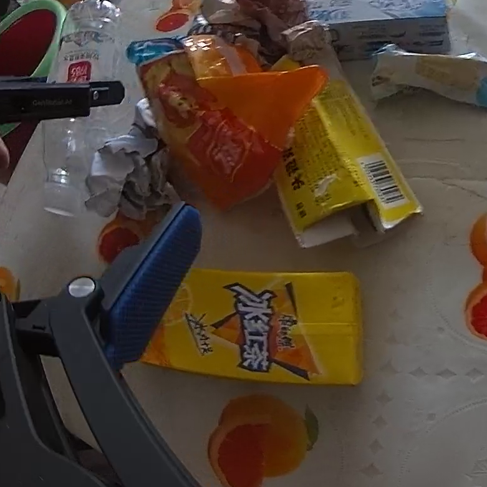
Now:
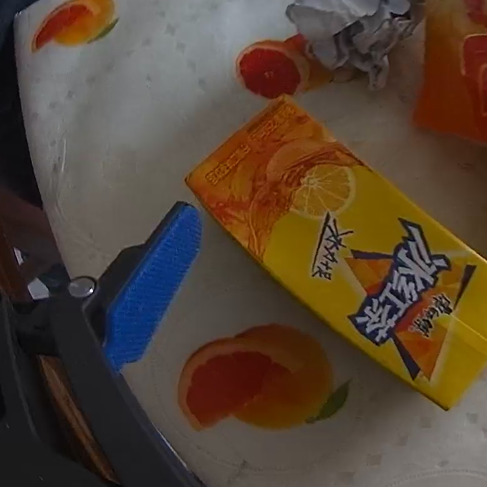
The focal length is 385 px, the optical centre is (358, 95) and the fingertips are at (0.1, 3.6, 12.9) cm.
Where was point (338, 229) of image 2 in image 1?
[196, 318]
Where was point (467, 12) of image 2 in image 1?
[175, 125]
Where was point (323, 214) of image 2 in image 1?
[183, 315]
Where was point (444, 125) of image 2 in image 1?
[227, 202]
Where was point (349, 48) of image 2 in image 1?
[142, 199]
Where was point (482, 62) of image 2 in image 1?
[205, 149]
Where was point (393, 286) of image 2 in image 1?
[249, 330]
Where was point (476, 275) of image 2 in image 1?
[295, 288]
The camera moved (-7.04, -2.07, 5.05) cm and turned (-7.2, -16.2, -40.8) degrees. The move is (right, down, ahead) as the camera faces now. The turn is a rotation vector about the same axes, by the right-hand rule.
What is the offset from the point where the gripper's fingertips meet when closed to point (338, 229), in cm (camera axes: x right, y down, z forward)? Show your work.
In image 1: (196, 318)
Lens distortion: too large to triangulate
Depth ≈ 12.9 cm
Right of the camera ≈ -0.7 cm
Down from the camera ≈ 4.7 cm
Offset = (right, down, depth) − fingertips = (-0.7, 4.7, 12.9) − (0.1, 3.6, 12.9) = (-0.8, 1.1, 0.0) cm
Would the fingertips close on that exact spot? maybe
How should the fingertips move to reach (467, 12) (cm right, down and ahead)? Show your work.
In image 1: (175, 125)
Lens distortion: too large to triangulate
Depth ≈ 15.5 cm
Right of the camera ≈ 4.6 cm
Down from the camera ≈ -3.5 cm
Offset = (right, down, depth) − fingertips = (4.6, -3.5, 15.5) − (0.1, 3.6, 12.9) = (4.5, -7.1, 2.6) cm
Would the fingertips close on that exact spot? no
